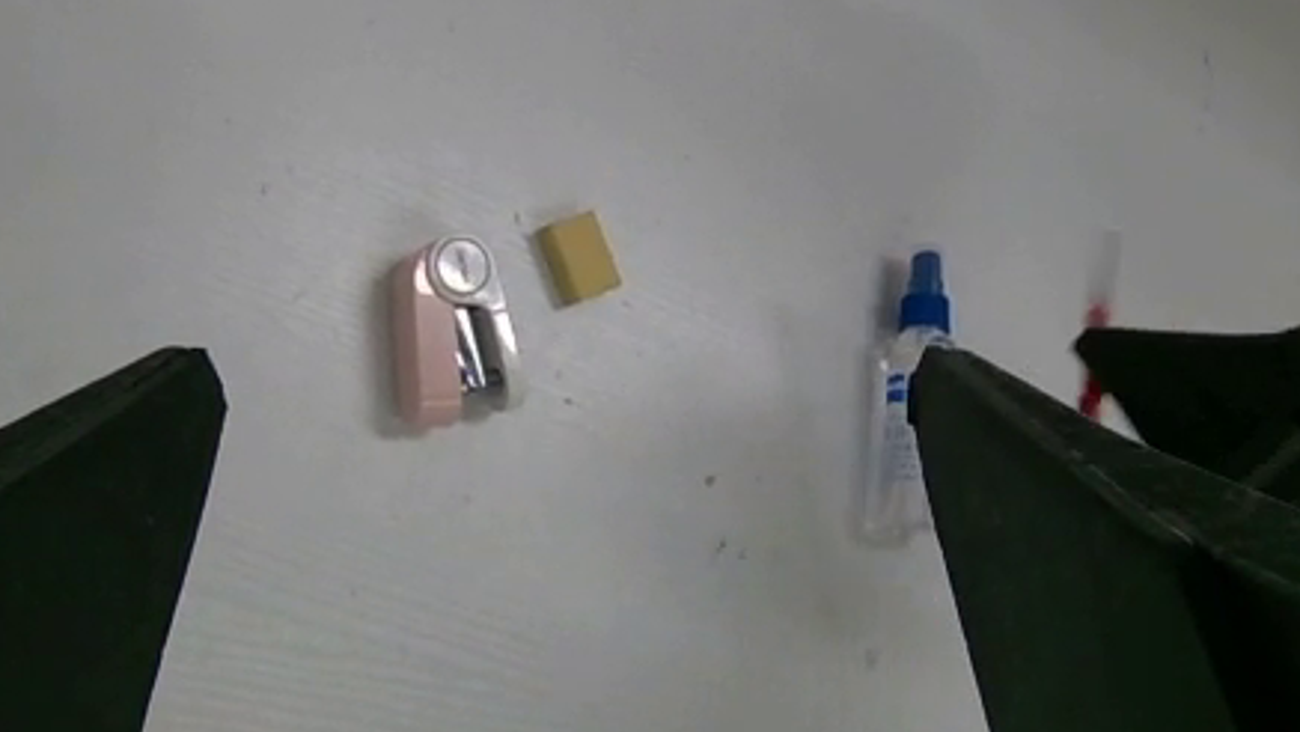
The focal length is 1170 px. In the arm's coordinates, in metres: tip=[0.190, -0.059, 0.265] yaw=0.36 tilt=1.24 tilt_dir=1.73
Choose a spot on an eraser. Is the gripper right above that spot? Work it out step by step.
Eraser: pixel (572, 242)
Where the gripper would land: (181, 507)
Offset right in the picture: about 0.133 m
Offset up in the picture: about 0.104 m
Picture right, in the arm's axes = (cos(yaw), sin(yaw)) = (cos(0.36), sin(0.36)) = (0.936, 0.352)
Picture up, in the arm's axes = (-sin(yaw), cos(yaw)) = (-0.352, 0.936)
Move = offset right * picture right + offset up * picture up = 0.133 * (0.936, 0.352) + 0.104 * (-0.352, 0.936) = (0.088, 0.144) m
Target = tip + move = (0.190, -0.059) + (0.088, 0.144) = (0.278, 0.085) m
Length of the move = sqrt(0.088^2 + 0.144^2) = 0.169 m
Lined up (within 0.02 m)? 0.169 >= 0.02, so no
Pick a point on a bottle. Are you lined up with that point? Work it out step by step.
Bottle: pixel (893, 507)
Where the gripper would land: (181, 507)
Offset right in the picture: about 0.303 m
Offset up in the picture: about 0.011 m
Picture right, in the arm's axes = (cos(yaw), sin(yaw)) = (cos(0.36), sin(0.36)) = (0.936, 0.352)
Picture up, in the arm's axes = (-sin(yaw), cos(yaw)) = (-0.352, 0.936)
Move = offset right * picture right + offset up * picture up = 0.303 * (0.936, 0.352) + 0.011 * (-0.352, 0.936) = (0.280, 0.117) m
Target = tip + move = (0.190, -0.059) + (0.280, 0.117) = (0.470, 0.058) m
Length of the move = sqrt(0.280^2 + 0.117^2) = 0.303 m
Lined up (within 0.02 m)? 0.303 >= 0.02, so no
